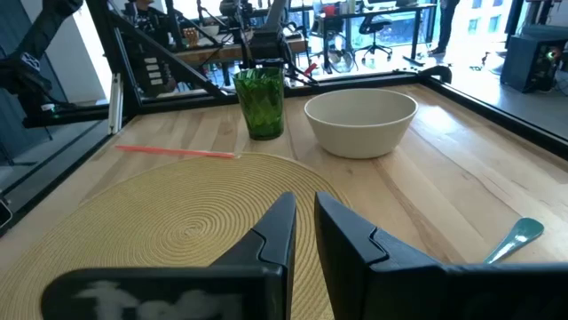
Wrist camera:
camera range to the white bowl at (359, 118) (cm): 51.3
physical length of the green cup at (259, 83) (cm): 12.6
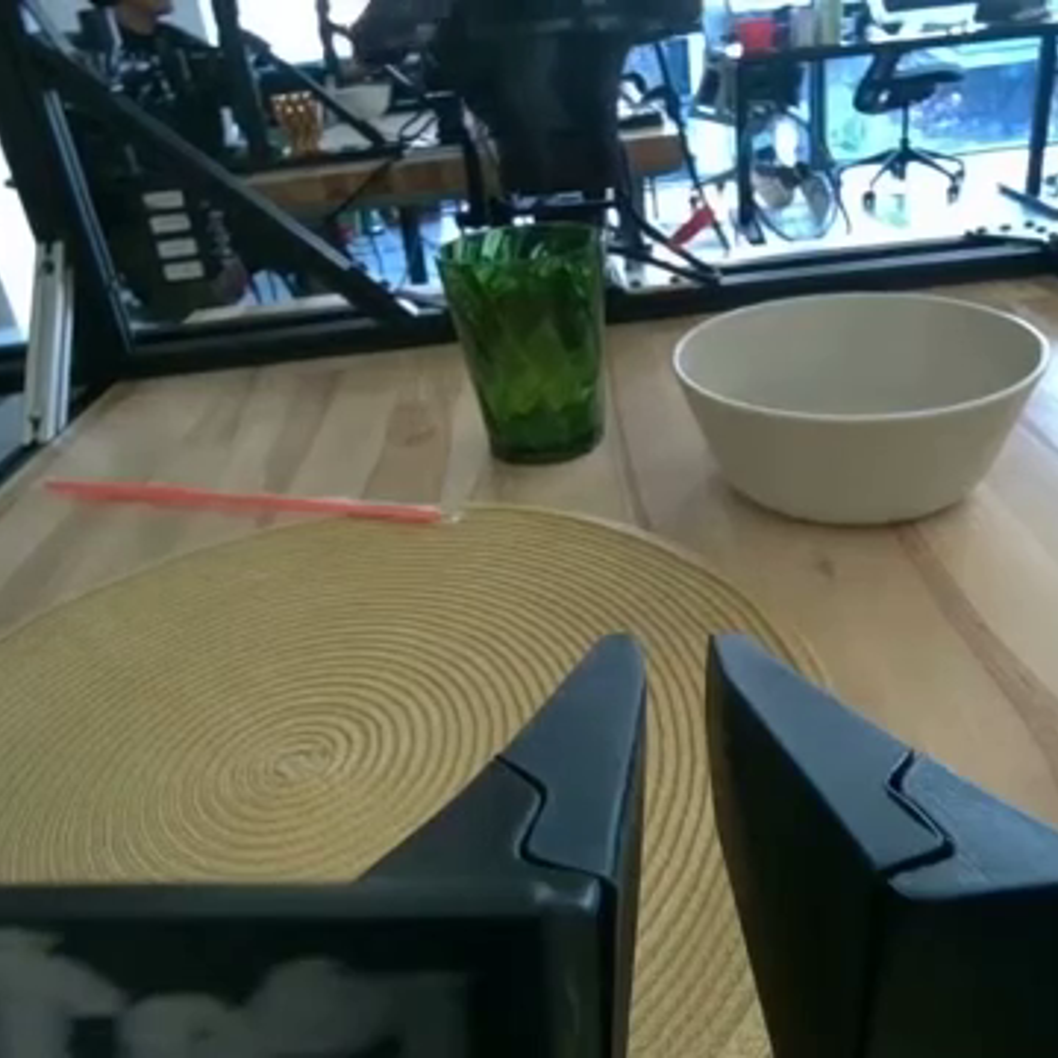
camera range to the green cup at (524, 274) (cm): 45.6
